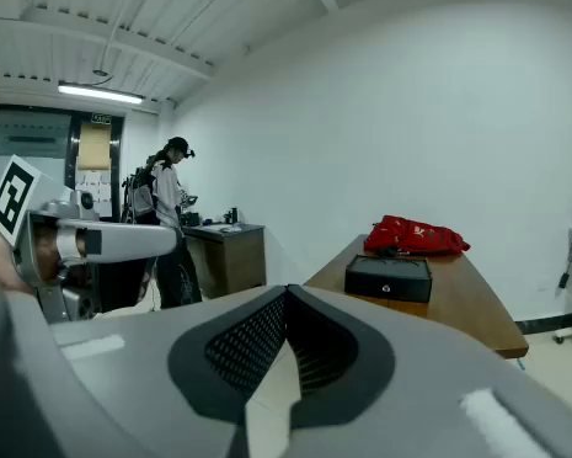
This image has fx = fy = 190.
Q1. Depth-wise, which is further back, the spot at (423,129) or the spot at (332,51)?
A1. The spot at (332,51)

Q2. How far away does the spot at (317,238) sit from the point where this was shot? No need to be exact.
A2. 5 feet

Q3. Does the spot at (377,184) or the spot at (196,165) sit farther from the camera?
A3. The spot at (196,165)

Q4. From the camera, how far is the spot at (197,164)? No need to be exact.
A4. 8 feet

